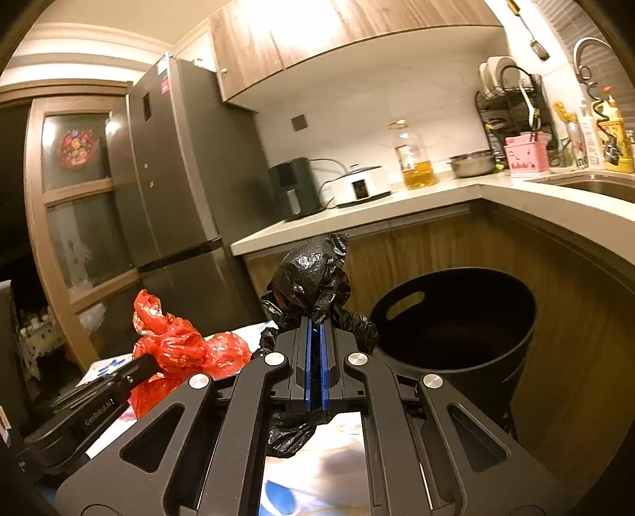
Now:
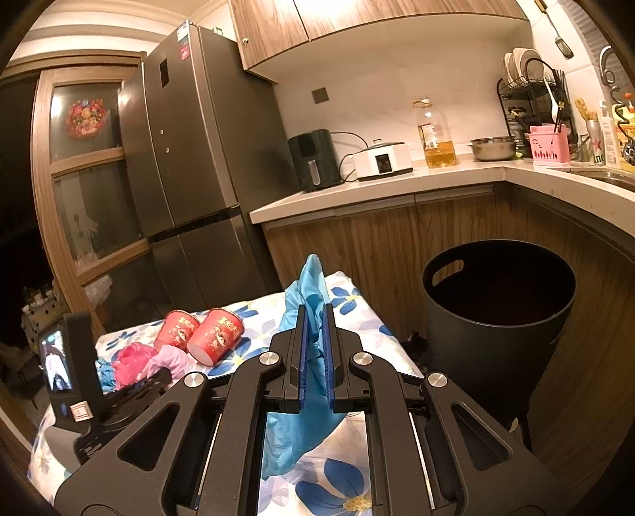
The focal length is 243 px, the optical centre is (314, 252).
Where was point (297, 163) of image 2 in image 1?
[277, 193]
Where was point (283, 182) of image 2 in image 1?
[265, 212]
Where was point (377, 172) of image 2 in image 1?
[355, 198]
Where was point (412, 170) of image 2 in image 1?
[390, 193]
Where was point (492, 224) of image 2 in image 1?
[471, 243]
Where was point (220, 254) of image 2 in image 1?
[204, 285]
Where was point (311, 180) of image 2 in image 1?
[290, 210]
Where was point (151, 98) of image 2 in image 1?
[135, 131]
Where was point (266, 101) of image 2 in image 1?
[246, 131]
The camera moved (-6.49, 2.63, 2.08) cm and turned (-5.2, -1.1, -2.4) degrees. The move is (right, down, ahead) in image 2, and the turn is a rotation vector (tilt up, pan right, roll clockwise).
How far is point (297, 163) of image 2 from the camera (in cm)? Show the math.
Same point in image 1: (277, 193)
Lens distortion: small
Corrected for the turn = (277, 193) rotated by (5.2, 1.1, 2.4) degrees = (284, 168)
Shift in x = 284 - 297 = -13 px
Pixels from centre = 284 - 314 = -30 px
Depth = (focal length * move right - pixels from centre * move ahead) / shift = (243 * (-6.49) - (-30) * 2.08) / (-13) = (-1577.07 - (-62.4)) / (-13) = -1514.67 / (-13) = 116.5 cm
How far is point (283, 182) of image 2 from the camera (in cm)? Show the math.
Same point in image 1: (265, 212)
Lens distortion: small
Corrected for the turn = (265, 212) rotated by (5.2, 1.1, 2.4) degrees = (271, 187)
Shift in x = 271 - 283 = -12 px
Pixels from centre = 271 - 314 = -43 px
Depth = (focal length * move right - pixels from centre * move ahead) / shift = (243 * (-6.49) - (-43) * 2.08) / (-12) = (-1577.07 - (-89.44)) / (-12) = -1487.63 / (-12) = 124.0 cm
